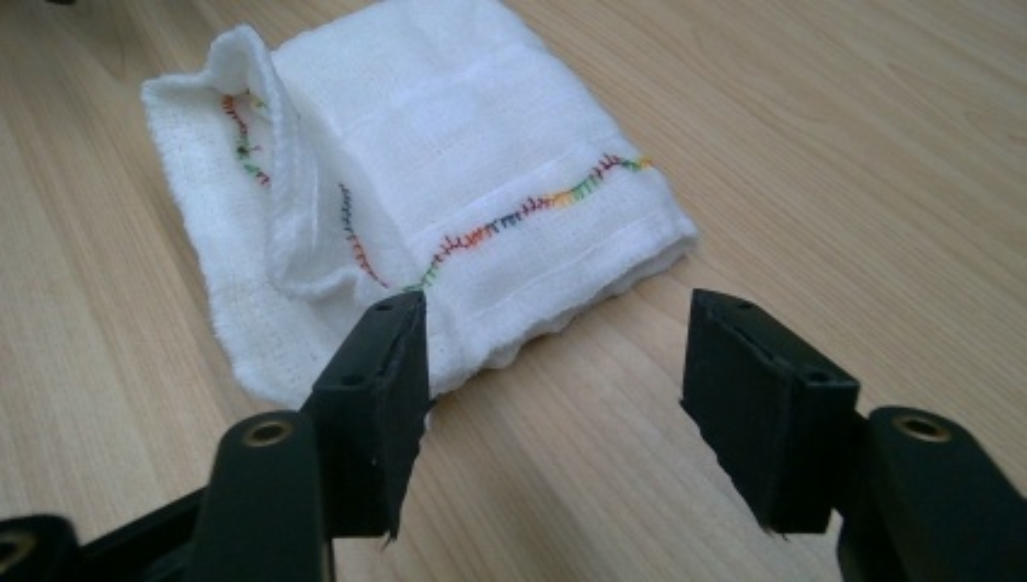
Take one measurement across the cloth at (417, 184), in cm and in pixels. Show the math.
True size ~ 13.6 cm
Endpoints: (199, 256), (611, 121)
Size in pixels = sqrt((611 - 199)**2 + (256 - 121)**2) = 434 px
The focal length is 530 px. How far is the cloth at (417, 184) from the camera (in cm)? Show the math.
Distance from the camera = focal length * true size / size in pixels = 530 * 13.6 / 434 = 16.6 cm
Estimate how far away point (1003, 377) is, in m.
0.168
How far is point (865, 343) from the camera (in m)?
0.172
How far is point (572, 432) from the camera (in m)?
0.152
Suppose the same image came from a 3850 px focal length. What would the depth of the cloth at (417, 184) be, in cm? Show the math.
Distance from the camera = focal length * true size / size in pixels = 3850 * 13.6 / 434 = 120.6 cm
